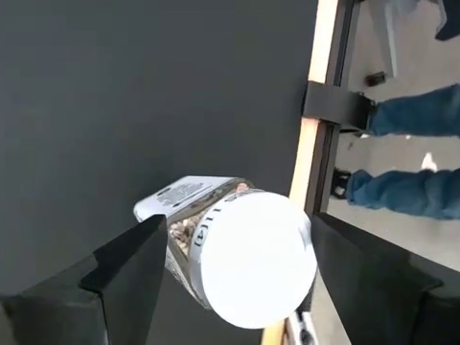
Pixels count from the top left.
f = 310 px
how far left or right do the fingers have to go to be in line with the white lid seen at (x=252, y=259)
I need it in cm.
0.4 cm to the right.

